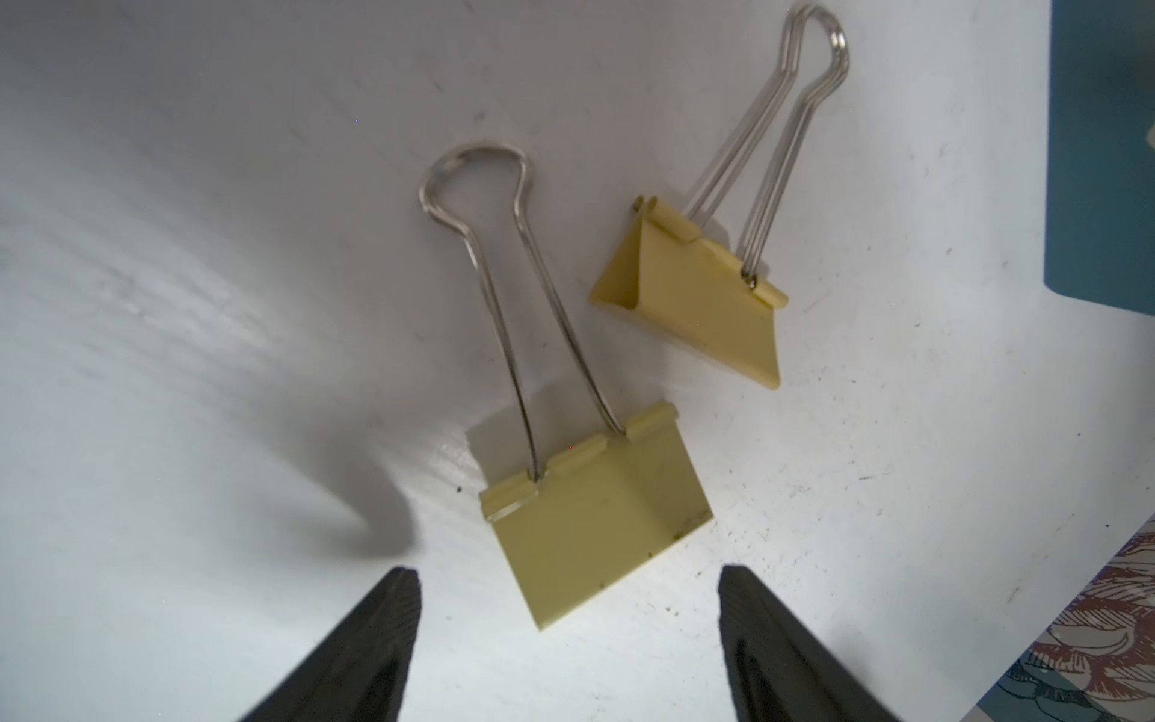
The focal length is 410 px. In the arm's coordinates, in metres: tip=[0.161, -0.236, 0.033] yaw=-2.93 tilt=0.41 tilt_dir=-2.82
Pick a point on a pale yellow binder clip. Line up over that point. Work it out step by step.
Pale yellow binder clip: pixel (600, 518)
Spot straight below the gripper: (570, 581)
Gap right in the image ≈ 0.010 m
Gap up in the image ≈ 0.011 m
Image right, in the arm's axes = (cos(yaw), sin(yaw)) = (cos(-2.93), sin(-2.93)) = (-0.978, -0.210)
Image up, in the arm's axes = (-sin(yaw), cos(yaw)) = (0.210, -0.978)
Move = gap right × image right + gap up × image up = 0.010 × (-0.978, -0.210) + 0.011 × (0.210, -0.978) = (-0.007, -0.013) m
New position = tip + move = (0.161, -0.236) + (-0.007, -0.013) = (0.154, -0.249) m
Length of the move = √((-0.007)² + (-0.013)²) = 0.015 m
Lined up to begin with (within 0.02 m)? 0.015 < 0.02, so yes
